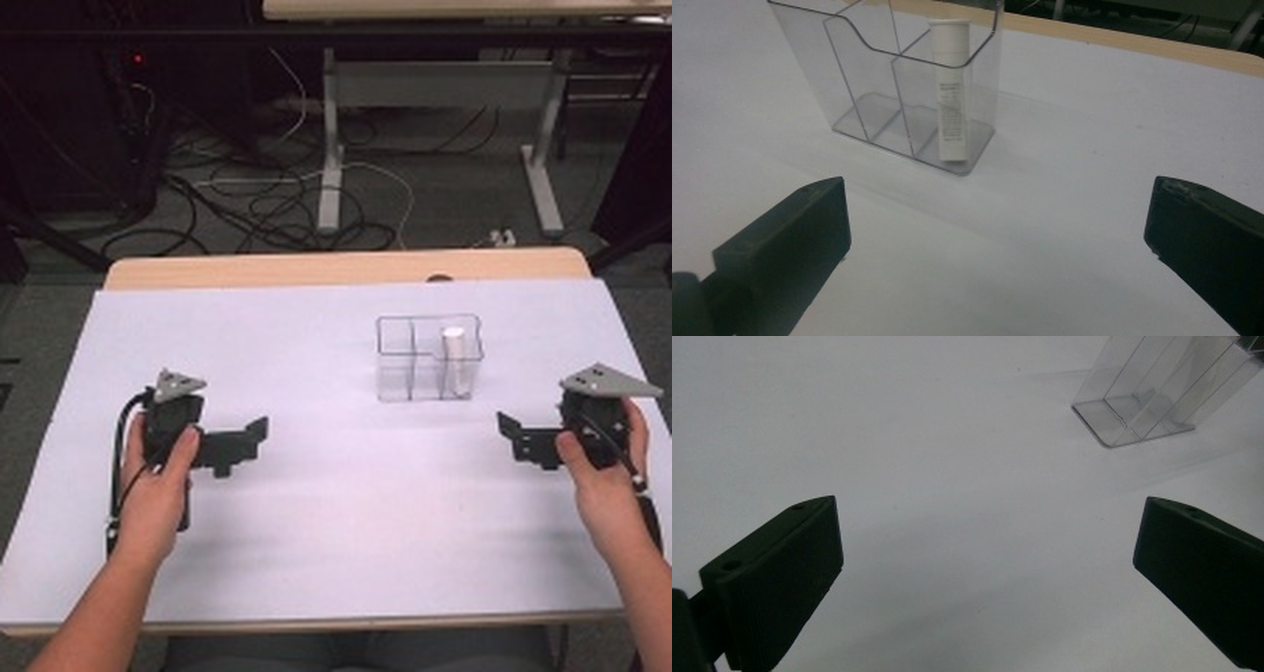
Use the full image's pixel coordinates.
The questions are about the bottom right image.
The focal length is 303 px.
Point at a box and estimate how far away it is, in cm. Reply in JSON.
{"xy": [1161, 392], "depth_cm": 22.3}
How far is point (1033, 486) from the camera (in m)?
0.219
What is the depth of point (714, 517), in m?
0.159
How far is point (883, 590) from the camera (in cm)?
15.7
